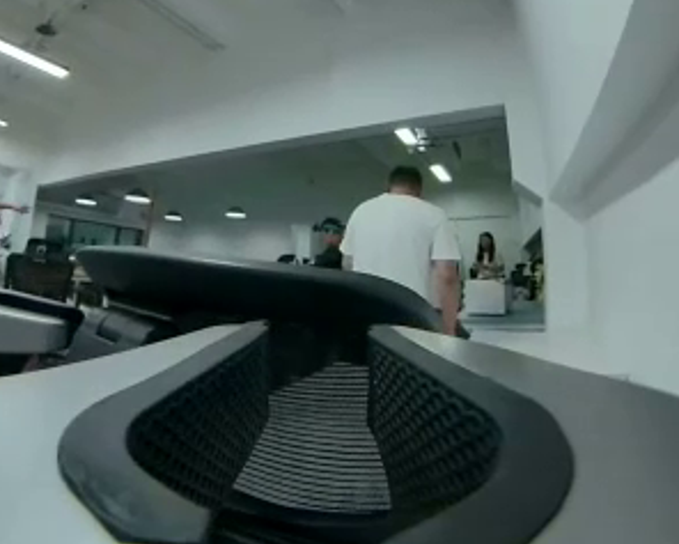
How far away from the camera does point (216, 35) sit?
288.0 cm

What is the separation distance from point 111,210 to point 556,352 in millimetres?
6635

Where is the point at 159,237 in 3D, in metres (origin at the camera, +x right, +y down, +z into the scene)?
(-3.380, -0.502, 6.093)

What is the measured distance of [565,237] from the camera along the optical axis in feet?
5.63

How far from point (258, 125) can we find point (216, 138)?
549 millimetres

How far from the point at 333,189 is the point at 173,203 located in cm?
313.5

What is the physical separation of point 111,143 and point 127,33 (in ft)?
5.80

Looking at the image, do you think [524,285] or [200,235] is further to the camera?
[200,235]

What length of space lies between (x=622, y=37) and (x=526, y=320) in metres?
2.22

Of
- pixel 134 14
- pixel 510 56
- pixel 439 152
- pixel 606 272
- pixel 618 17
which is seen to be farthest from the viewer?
pixel 439 152

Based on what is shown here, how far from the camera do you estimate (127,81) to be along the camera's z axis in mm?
4053

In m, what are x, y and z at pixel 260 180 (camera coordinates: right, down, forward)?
(-1.281, -1.436, 5.338)

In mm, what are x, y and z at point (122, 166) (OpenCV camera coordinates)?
(-2915, -1252, 3976)

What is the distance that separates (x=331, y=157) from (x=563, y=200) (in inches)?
151.12

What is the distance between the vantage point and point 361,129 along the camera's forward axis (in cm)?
244.2

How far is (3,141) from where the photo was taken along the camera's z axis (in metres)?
4.43

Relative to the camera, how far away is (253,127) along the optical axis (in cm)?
288.7

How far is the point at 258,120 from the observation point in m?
2.86

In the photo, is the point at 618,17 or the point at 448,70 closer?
the point at 618,17

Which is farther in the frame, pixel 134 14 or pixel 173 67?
pixel 173 67

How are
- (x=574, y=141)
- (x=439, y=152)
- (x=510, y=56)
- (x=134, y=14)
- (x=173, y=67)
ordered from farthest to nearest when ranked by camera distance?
(x=439, y=152), (x=173, y=67), (x=134, y=14), (x=510, y=56), (x=574, y=141)

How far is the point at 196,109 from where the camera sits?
3.27m

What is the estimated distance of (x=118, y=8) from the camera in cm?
245.9
